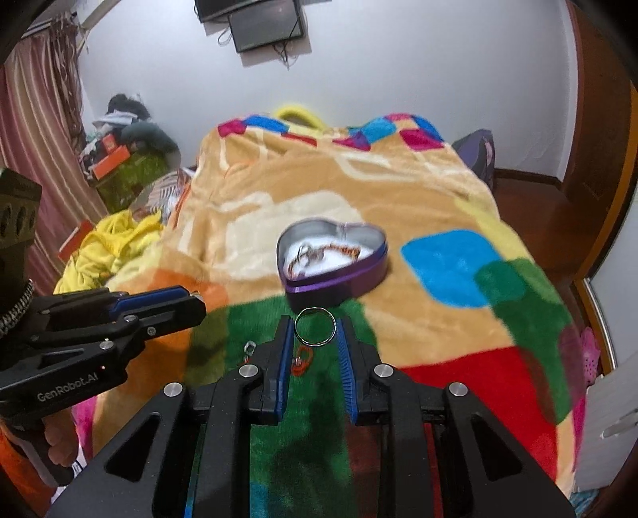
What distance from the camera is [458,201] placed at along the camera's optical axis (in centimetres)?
27.5

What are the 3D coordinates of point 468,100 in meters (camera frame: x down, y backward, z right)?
(-0.982, -1.009, 0.950)

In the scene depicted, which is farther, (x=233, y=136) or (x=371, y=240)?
(x=233, y=136)

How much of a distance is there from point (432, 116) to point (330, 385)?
1.571m

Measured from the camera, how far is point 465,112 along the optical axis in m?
1.072

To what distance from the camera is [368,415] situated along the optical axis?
0.214 feet

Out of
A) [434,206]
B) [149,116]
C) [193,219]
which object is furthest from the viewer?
[149,116]

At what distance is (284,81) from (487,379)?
1555 mm

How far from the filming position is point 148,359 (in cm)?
15.9

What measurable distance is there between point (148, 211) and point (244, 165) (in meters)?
0.659

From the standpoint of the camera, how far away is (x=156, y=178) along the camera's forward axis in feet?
4.803

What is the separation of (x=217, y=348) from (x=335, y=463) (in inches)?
5.03

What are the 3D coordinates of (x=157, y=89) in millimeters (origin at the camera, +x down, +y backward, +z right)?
(-1225, -1146, -1071)

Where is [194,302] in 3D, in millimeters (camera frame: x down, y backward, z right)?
(23, -133, -68)

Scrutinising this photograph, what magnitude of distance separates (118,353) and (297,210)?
0.911ft

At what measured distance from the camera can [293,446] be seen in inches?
4.73

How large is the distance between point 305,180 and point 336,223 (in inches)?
5.40

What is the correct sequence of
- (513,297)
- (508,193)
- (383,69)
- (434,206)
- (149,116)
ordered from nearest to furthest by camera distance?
(513,297), (434,206), (383,69), (508,193), (149,116)

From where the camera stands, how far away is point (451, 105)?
3.504ft

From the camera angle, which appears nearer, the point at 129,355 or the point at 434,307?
the point at 129,355

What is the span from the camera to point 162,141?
1364mm

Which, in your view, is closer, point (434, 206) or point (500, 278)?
point (500, 278)

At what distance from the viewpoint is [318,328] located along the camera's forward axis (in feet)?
0.608
